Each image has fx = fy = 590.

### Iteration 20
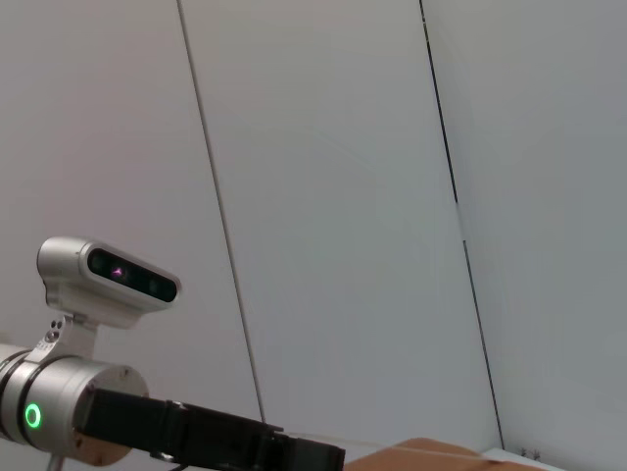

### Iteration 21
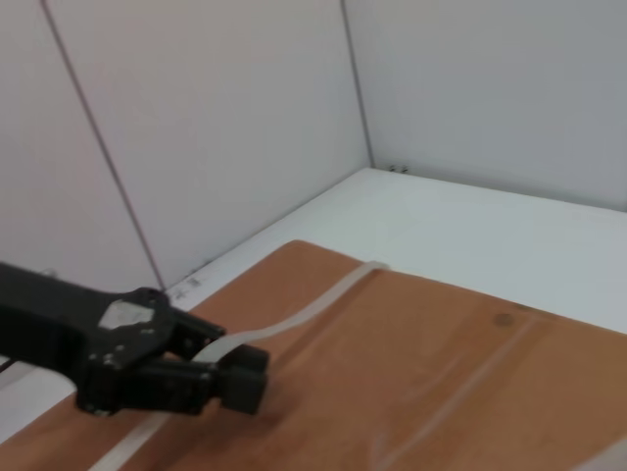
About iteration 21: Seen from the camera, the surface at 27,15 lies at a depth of 68 cm.
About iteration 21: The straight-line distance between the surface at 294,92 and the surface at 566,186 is 43 cm.
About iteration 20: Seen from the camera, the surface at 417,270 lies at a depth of 104 cm.
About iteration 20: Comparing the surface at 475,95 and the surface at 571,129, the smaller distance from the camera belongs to the surface at 571,129.
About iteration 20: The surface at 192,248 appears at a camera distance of 84 cm.
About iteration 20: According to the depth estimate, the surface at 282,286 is 91 cm from the camera.
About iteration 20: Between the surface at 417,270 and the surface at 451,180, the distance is 18 cm.
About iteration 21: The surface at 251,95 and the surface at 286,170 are 14 cm apart.
